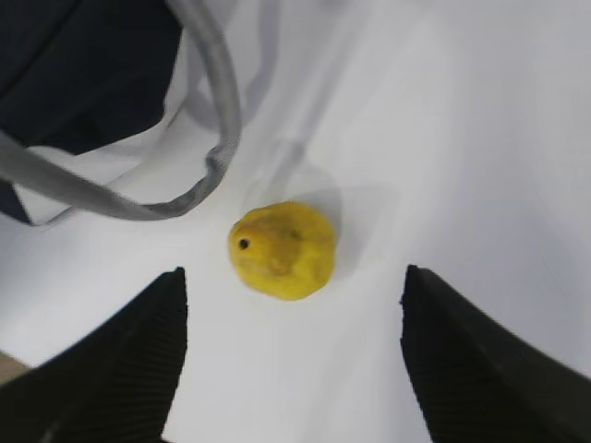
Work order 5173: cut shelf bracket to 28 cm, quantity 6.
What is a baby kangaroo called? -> A joey
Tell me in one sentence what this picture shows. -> A small, rounded yellow object sits on a white surface, with a looped grey strap nearby and two dark gripper fingers in the foreground.
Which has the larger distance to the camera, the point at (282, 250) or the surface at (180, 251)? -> The more distant is the surface at (180, 251).
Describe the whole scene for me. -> A pale, mostly empty surface holds a lumpy yellow object with a small dark spot on it. A grey looped band and something black are at the upper left. Two dark gripper fingers reach in from the bottom edge.
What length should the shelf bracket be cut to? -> The shelf bracket should be cut to 28 cm.
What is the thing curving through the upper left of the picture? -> It is a grey strap or band bent into a loop.
